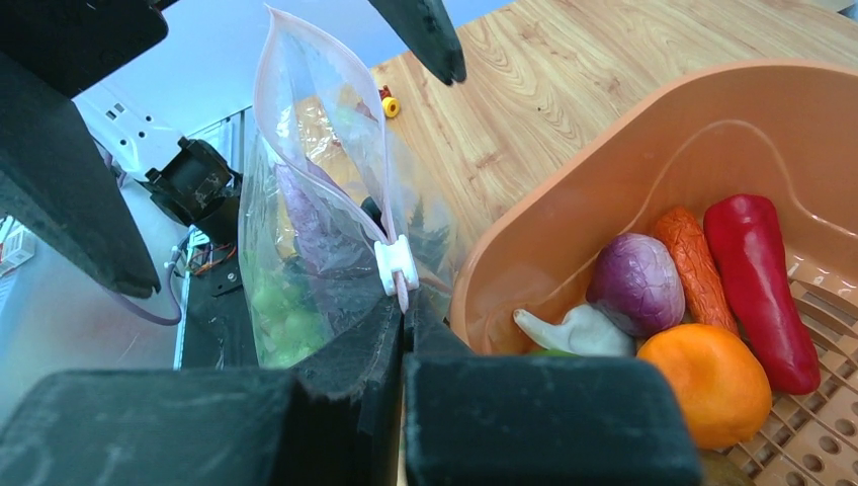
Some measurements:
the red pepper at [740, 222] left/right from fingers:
Right: 232 millimetres
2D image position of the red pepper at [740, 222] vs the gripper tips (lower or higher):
Higher
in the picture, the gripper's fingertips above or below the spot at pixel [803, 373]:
Above
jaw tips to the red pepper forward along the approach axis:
127 millimetres
